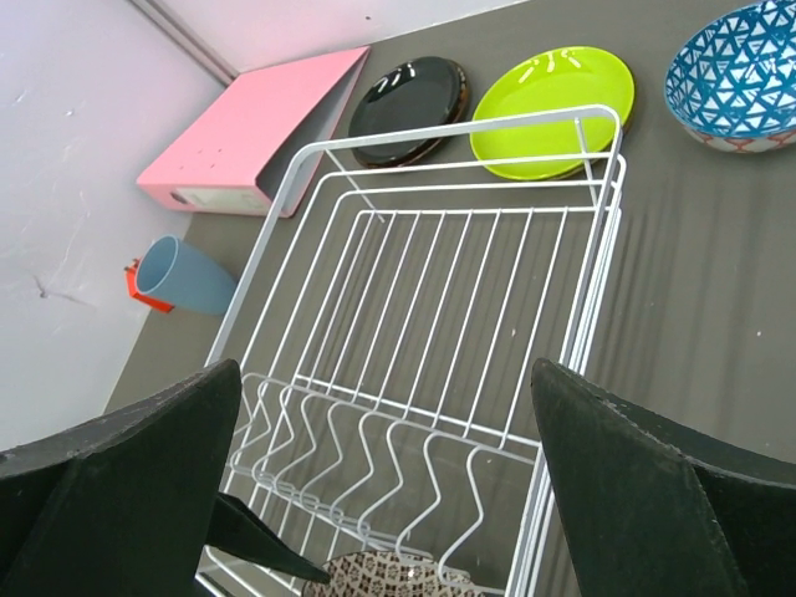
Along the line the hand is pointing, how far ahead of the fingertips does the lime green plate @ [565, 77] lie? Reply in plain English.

The along-axis distance from the fingertips to the lime green plate @ [565, 77] works out to 0.393 meters.

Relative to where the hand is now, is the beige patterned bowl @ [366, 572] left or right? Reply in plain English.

The lateral correction needed for the beige patterned bowl @ [366, 572] is to the left.

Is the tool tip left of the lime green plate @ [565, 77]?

Yes.

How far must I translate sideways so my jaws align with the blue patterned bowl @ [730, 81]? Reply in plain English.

The lateral move that lines the hand up with the blue patterned bowl @ [730, 81] is 0.265 meters to the right.

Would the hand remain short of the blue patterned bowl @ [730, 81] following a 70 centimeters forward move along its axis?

No.

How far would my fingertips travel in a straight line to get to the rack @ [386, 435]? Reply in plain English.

The distance from the fingertips to the rack @ [386, 435] is 0.306 meters.

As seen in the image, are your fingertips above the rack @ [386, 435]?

Yes.

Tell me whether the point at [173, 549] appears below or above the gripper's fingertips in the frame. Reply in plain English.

The point at [173, 549] appears below the gripper's fingertips in the frame.

